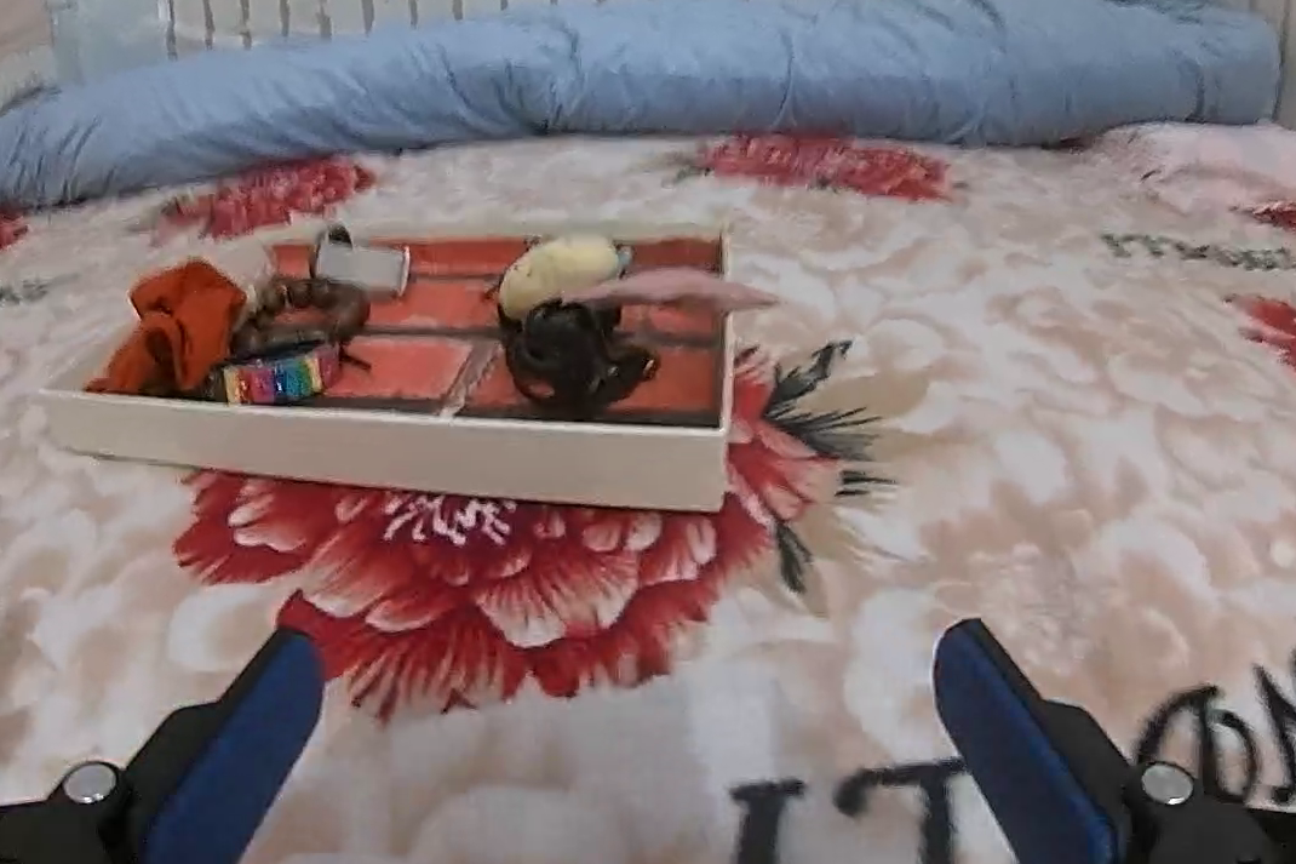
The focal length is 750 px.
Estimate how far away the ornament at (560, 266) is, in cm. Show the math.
True size ≈ 6.0 cm
Endpoints: (498, 294), (615, 243)
Size in pixels = √((615 − 498)² + (294 − 243)²) = 128 px
Depth = focal length × true size / size in pixels = 750 × 6.0 / 128 = 35.2 cm
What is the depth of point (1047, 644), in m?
0.203
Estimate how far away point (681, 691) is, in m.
0.204
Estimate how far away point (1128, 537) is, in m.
0.232
